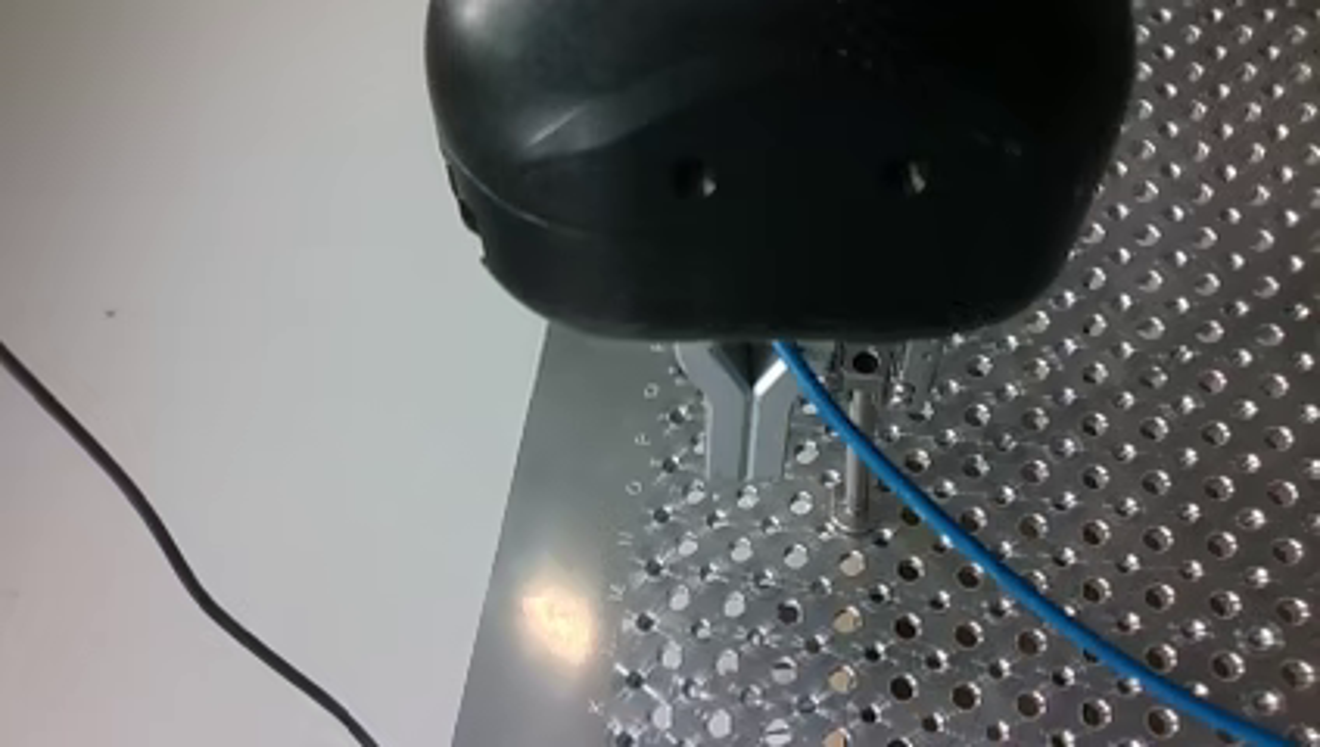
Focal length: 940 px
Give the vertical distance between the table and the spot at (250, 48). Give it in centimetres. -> It's 0.0 centimeters up.
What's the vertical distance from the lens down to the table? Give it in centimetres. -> It's 33.4 centimeters up.
